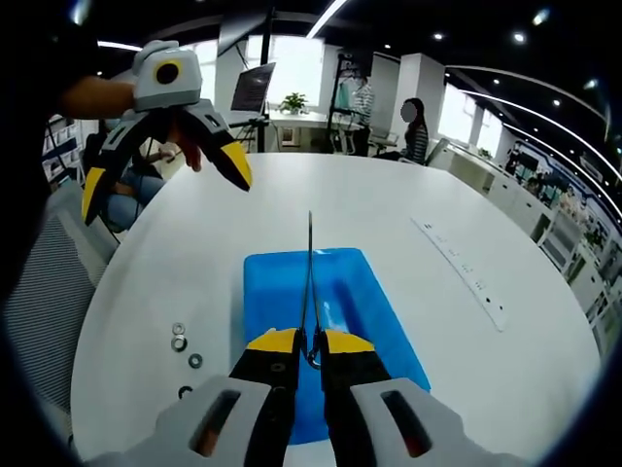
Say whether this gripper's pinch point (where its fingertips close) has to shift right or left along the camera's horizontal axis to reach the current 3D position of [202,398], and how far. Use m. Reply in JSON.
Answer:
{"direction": "left", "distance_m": 0.039}

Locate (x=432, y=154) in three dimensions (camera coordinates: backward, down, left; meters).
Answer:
(-1.736, -0.865, -1.252)

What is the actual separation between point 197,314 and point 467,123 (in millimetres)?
6213

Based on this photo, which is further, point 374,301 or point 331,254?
point 331,254

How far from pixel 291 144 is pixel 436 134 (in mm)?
3332

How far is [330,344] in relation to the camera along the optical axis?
87 mm

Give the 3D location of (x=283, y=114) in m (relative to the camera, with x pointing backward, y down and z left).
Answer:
(-2.482, -1.724, 0.406)

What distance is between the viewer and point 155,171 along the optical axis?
101.9cm

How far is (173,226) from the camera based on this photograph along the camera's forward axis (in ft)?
0.991

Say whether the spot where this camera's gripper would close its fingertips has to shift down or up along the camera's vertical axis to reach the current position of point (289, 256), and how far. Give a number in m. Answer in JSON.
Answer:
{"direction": "up", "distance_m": 0.043}

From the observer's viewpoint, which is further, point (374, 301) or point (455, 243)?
point (455, 243)

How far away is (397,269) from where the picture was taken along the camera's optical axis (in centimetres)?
27.7

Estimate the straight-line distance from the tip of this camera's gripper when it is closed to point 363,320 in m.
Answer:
0.086

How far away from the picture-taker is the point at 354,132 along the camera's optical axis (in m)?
2.167

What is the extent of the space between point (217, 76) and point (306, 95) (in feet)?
6.541

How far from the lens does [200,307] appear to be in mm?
194

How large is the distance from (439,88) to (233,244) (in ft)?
15.960

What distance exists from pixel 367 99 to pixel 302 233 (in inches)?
80.93

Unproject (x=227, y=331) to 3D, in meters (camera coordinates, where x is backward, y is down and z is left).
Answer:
(-0.179, 0.095, 0.085)

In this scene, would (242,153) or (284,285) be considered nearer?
(242,153)

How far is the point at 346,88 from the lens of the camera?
1456 millimetres

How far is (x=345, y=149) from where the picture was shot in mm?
2175

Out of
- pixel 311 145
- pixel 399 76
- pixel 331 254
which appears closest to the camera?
pixel 331 254

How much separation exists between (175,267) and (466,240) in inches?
21.27

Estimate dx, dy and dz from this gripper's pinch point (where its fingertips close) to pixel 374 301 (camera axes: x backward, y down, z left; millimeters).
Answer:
(-55, -2, -55)

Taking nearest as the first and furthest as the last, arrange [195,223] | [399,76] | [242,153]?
[242,153] → [195,223] → [399,76]

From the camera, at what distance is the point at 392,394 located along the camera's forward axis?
1.98 inches
